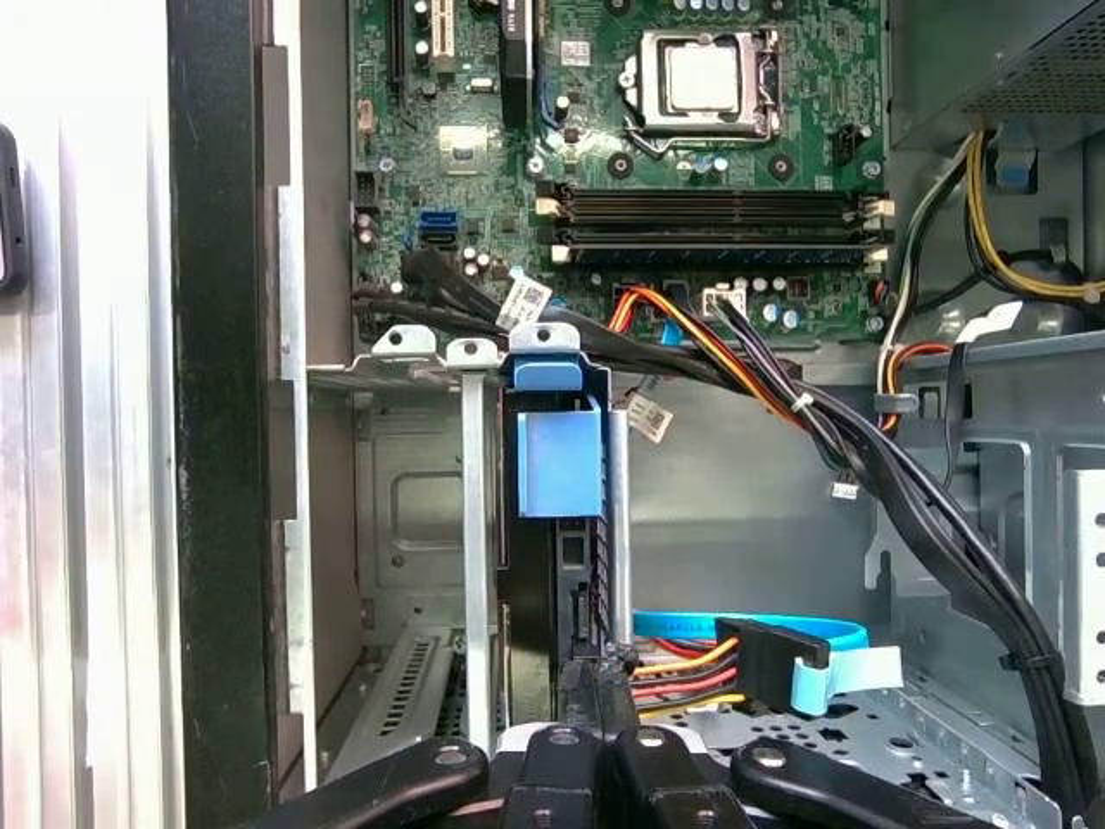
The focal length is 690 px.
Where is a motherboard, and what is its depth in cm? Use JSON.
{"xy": [593, 147], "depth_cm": 31.1}
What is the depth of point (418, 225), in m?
0.302
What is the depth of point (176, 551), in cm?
14.8
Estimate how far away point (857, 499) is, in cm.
33.9
